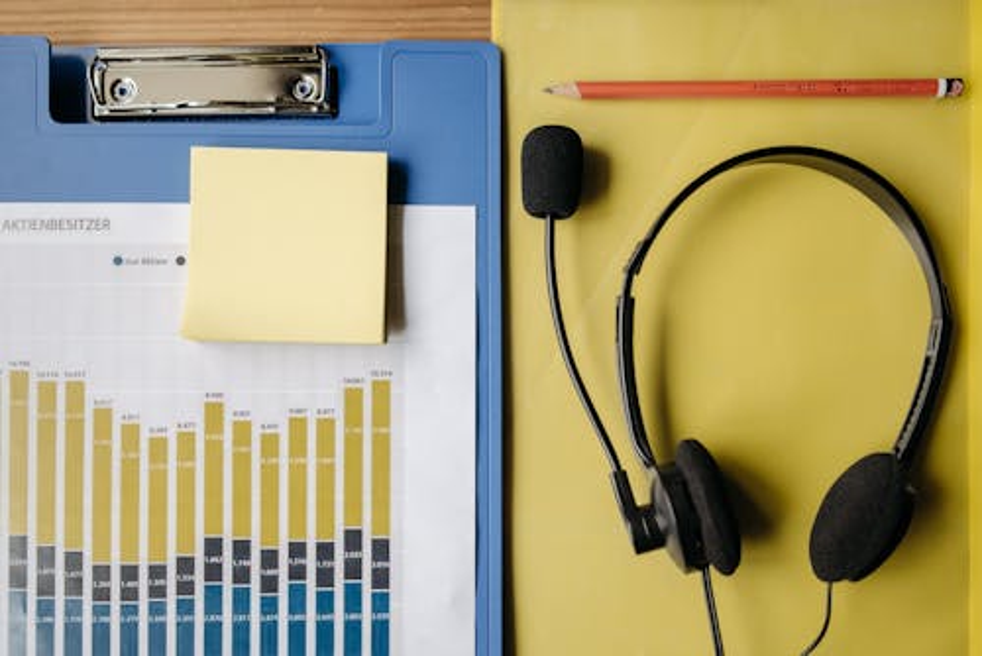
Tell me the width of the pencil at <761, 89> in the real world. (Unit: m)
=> 0.006 metres.
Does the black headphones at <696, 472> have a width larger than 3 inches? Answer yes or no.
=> Yes.
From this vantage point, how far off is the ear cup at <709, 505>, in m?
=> 0.445 metres.
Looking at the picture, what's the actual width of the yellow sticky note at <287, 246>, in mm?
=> 76 millimetres.
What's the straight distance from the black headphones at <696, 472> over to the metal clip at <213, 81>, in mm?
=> 247 millimetres.
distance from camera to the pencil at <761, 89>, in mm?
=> 486 millimetres.
